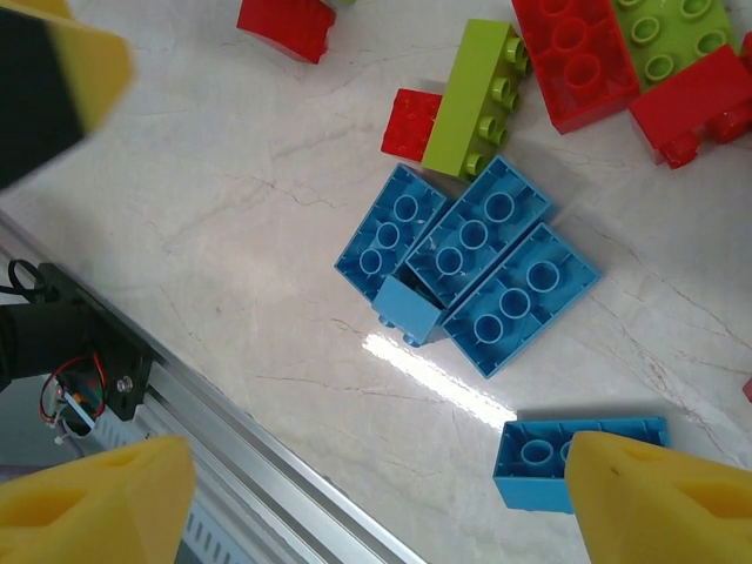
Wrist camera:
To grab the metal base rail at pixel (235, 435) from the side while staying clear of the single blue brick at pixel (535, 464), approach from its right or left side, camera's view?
left
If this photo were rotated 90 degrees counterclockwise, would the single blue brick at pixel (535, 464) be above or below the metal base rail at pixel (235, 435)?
above
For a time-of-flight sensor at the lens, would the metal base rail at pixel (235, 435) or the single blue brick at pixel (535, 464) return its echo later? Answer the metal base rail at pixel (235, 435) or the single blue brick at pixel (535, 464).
the metal base rail
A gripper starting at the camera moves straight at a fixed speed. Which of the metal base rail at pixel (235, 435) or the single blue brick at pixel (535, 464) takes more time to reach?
the metal base rail
